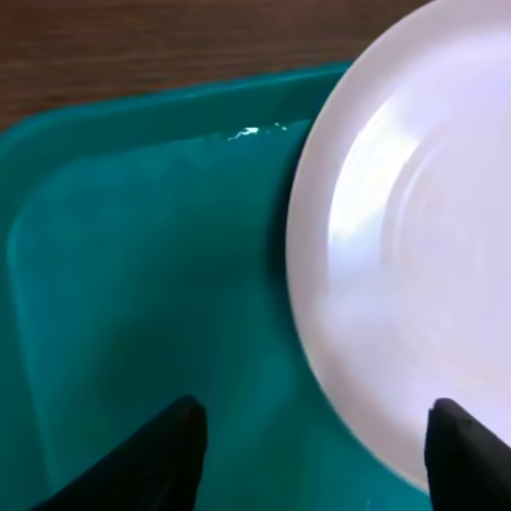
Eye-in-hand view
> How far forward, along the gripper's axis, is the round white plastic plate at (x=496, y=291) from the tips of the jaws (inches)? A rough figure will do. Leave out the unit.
4
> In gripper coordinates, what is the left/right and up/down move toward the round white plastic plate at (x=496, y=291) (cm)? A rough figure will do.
7 right; 2 down
